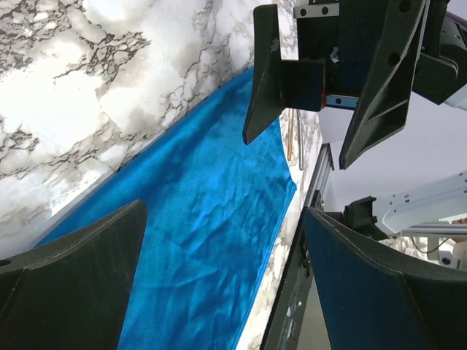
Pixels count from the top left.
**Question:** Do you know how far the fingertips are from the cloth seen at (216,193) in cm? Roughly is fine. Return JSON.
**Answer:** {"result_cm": 15}

